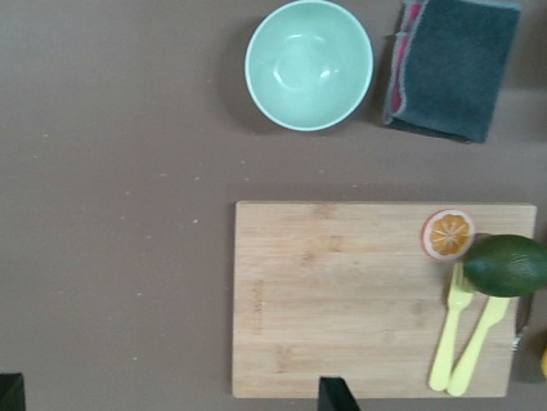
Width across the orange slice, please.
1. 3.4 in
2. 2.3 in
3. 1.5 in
2
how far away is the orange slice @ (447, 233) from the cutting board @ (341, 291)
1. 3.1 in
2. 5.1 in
2
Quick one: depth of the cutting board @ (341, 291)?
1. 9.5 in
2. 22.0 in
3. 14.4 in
2
